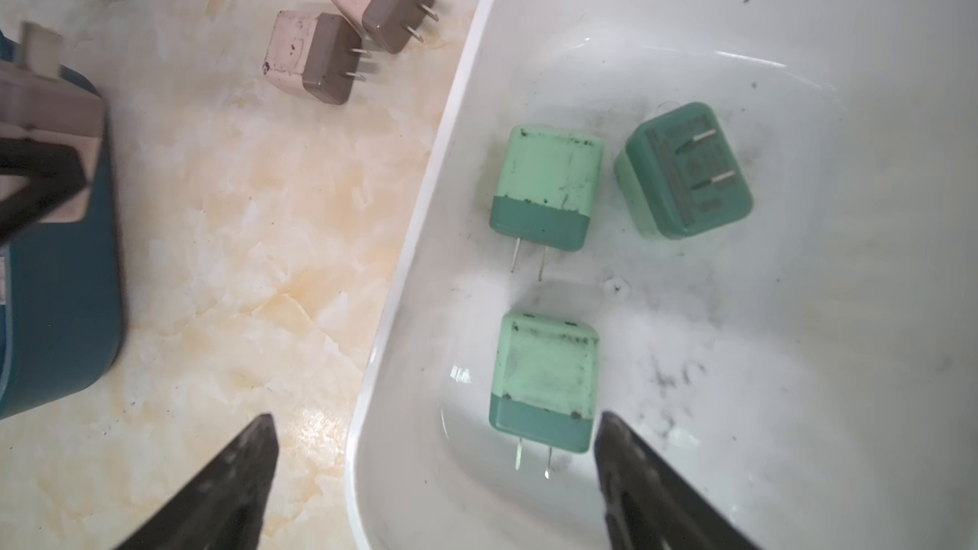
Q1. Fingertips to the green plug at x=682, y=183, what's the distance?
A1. I'd put it at 11.4 centimeters.

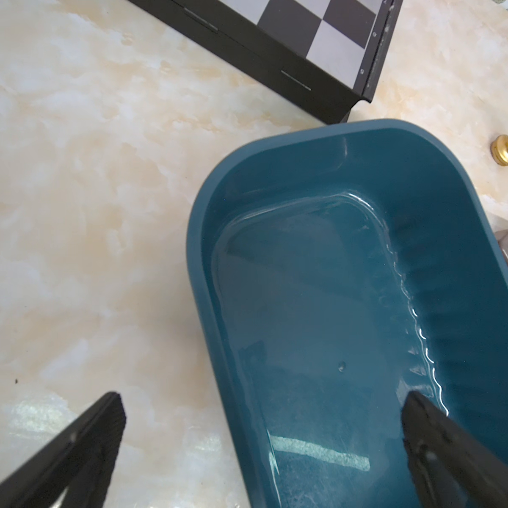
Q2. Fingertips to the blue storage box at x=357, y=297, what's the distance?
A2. I'd put it at 12.1 centimeters.

